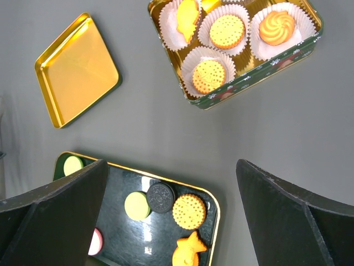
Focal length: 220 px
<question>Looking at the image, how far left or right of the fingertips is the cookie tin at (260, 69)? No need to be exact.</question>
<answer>Right by 10 centimetres</answer>
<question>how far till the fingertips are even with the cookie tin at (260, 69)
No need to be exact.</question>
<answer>About 14 centimetres</answer>
